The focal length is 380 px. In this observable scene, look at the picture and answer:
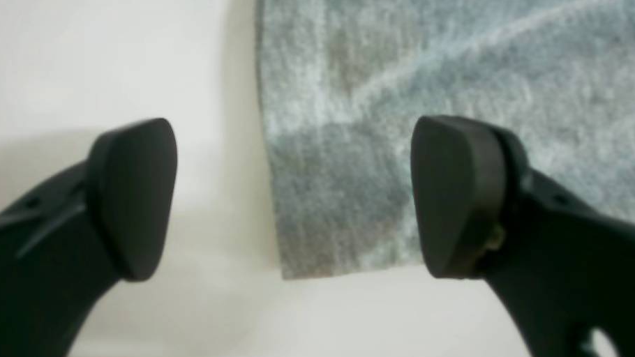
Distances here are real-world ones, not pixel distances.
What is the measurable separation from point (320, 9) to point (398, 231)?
0.09 m

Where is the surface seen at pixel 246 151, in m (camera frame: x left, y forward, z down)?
(0.029, 0.153, -0.011)

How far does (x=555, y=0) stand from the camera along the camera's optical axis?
0.13m

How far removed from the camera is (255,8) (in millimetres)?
141

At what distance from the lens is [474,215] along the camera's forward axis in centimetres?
7.4

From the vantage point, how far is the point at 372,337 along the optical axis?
157mm

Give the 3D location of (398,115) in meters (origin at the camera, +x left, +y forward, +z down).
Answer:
(-0.030, 0.142, -0.024)

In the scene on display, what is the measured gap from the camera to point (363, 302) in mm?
155

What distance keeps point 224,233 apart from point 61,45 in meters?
0.11

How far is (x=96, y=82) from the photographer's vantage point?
158mm

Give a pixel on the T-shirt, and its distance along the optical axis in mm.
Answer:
(479,49), 136 mm

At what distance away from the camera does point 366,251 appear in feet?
0.47

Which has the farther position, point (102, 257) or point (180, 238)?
point (180, 238)

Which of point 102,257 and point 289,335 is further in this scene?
point 289,335

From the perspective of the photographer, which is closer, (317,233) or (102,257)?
(102,257)

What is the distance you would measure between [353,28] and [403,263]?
8.9 cm

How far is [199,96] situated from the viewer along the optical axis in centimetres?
15.2

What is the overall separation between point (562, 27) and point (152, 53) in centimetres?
15.5
